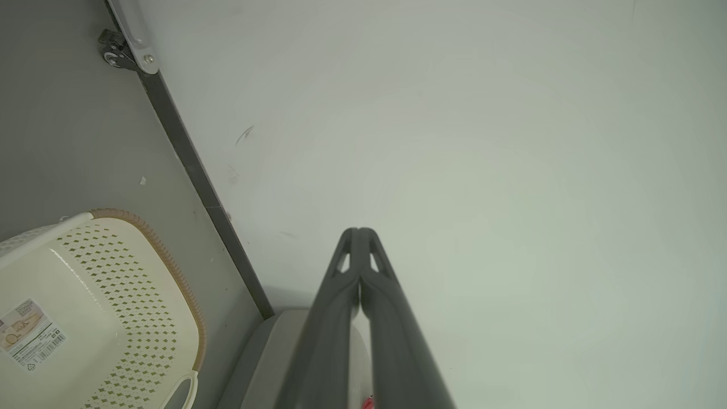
The front-to-back separation from pixel (86, 232) back to pixel (665, 110) is 3.3 inches.
The camera is separated from pixel (268, 375) by 23.5 inches.
The depth of the wall at pixel (483, 142) is 19.9 inches.
The distance between the lens and pixel (346, 95) is 19.4 inches.
In camera coordinates, pixel (198, 175) has a depth of 23.9 inches.
